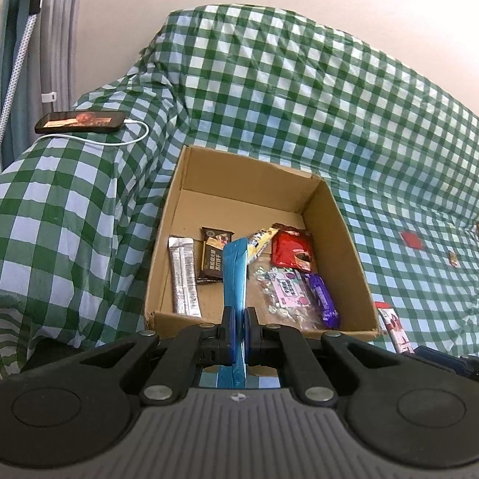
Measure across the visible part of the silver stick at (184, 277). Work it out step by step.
True span: about 3.3 cm
Endpoints: (172, 279), (195, 276)
Apparent span = sqrt((195 - 172)^2 + (279 - 276)^2) = 23 px
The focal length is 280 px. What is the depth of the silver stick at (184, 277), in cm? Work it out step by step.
Depth = focal length * true span / apparent span = 280 * 3.3 / 23 = 40.2 cm
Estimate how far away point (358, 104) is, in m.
0.662
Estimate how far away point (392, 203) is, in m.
0.786
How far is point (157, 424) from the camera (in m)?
0.047
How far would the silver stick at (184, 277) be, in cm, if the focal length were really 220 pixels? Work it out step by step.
Depth = focal length * true span / apparent span = 220 * 3.3 / 23 = 31.6 cm
